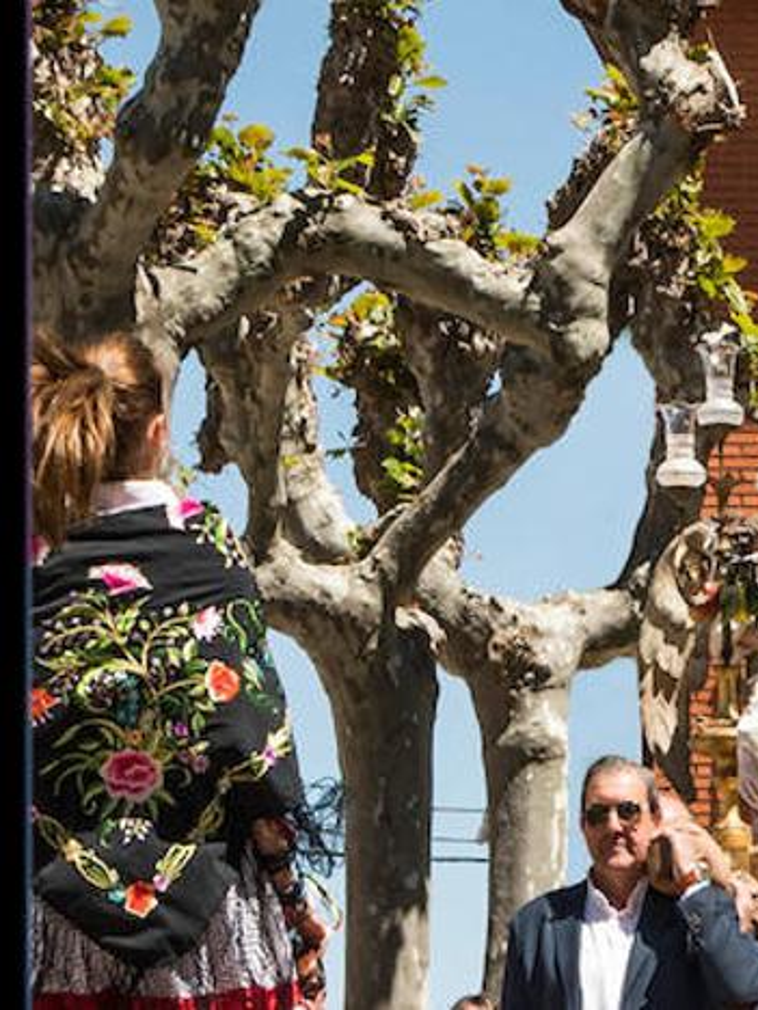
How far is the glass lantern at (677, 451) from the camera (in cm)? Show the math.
Edges: (683, 405), (680, 489)
Physical size ≈ 28.6 cm
Size in pixels = √((683 − 680)² + (489 − 405)²) = 84 px
Focal length ≈ 4100 px
Distance from the camera = focal length × physical size / size in pixels = 4100 × 28.6 / 84 = 1396.0 cm
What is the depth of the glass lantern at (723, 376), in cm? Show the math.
Edges: (721, 326), (723, 427)
Physical size ≈ 33.5 cm
Size in pixels = √((723 − 721)² + (427 − 326)²) = 101 px
Distance from the camera = focal length × physical size / size in pixels = 4100 × 33.5 / 101 = 1359.9 cm
